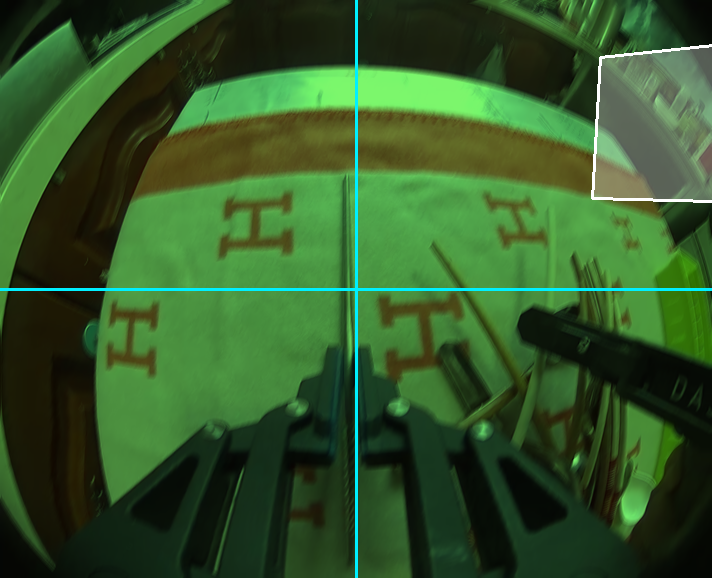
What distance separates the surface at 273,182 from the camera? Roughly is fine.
0.17 m.
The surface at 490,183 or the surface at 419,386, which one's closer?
The surface at 419,386.
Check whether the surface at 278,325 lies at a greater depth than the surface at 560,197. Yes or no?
No.
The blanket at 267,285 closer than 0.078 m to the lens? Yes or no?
No.
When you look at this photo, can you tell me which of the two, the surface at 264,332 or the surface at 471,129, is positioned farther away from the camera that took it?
The surface at 471,129.
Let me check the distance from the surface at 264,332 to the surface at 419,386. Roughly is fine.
0.08 m.
